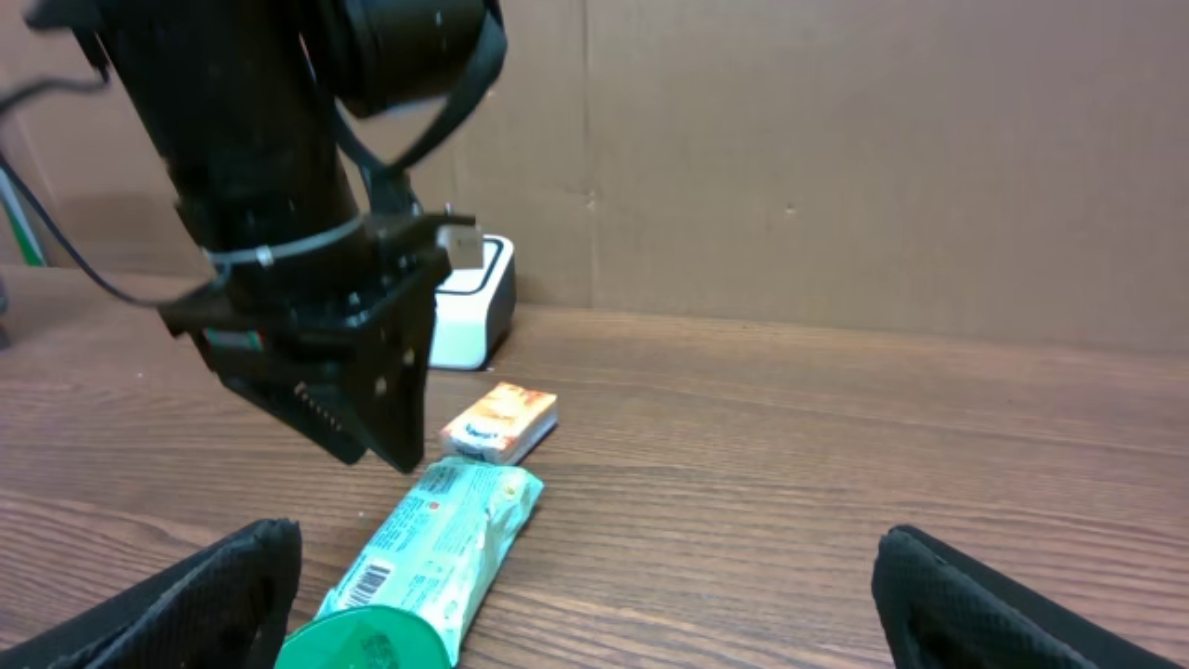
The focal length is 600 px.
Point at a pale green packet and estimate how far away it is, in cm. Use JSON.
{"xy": [431, 558], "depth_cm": 30.9}
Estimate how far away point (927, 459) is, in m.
0.407
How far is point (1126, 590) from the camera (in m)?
0.308
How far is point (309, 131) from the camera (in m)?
0.209
